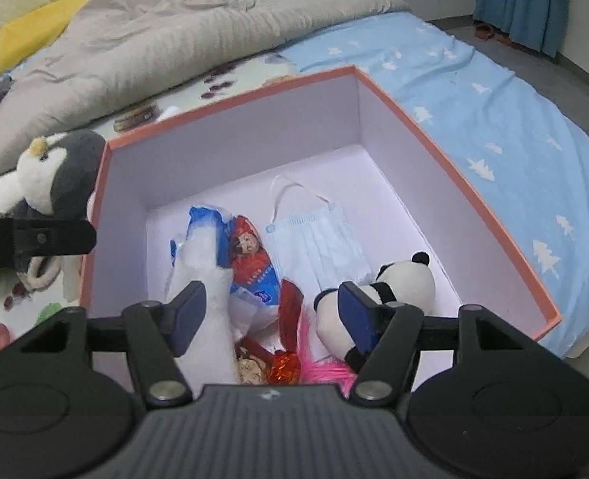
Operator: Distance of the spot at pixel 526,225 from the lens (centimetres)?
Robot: 34 centimetres, roughly.
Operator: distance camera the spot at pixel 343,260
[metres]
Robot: Somewhere near 0.35 metres.
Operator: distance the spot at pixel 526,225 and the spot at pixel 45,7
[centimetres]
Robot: I get 205 centimetres.
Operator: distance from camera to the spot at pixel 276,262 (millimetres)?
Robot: 362 millimetres.
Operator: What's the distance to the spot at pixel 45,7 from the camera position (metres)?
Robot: Somewhere near 1.14 metres.
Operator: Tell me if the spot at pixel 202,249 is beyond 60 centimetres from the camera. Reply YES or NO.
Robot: NO
